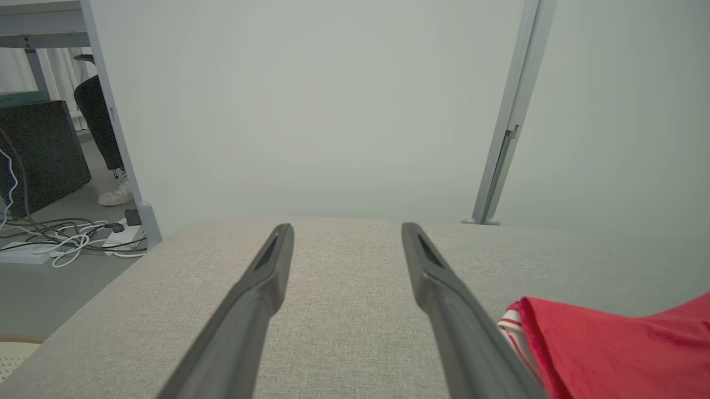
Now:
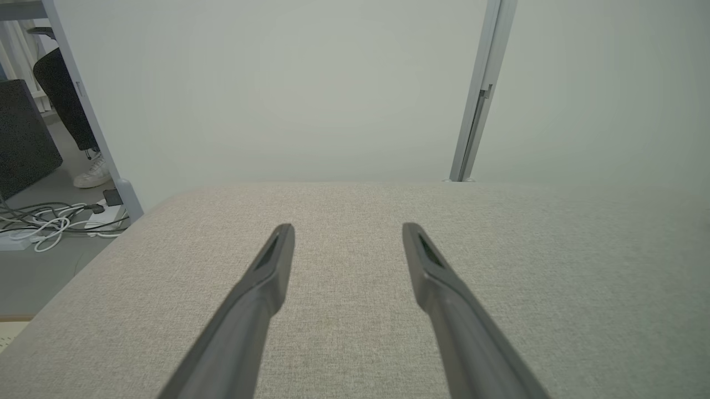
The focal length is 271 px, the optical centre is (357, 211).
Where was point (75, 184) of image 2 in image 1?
[100, 201]
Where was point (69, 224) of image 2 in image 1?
[88, 241]
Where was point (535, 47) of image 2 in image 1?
[563, 90]
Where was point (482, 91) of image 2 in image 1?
[508, 131]
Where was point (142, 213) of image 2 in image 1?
[160, 238]
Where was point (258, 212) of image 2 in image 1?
hidden
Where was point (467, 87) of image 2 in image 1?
[493, 127]
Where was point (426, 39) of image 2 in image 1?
[452, 80]
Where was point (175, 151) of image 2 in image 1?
[197, 178]
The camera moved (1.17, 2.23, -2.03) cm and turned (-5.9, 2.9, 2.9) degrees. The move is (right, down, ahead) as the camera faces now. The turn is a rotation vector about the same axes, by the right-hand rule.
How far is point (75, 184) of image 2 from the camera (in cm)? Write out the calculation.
In image 1: (100, 201)
Lens distortion: too large to triangulate
Estimated depth ≈ 121.6 cm
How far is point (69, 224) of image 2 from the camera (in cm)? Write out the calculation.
In image 1: (88, 241)
Lens distortion: too large to triangulate
Estimated depth ≈ 98.7 cm
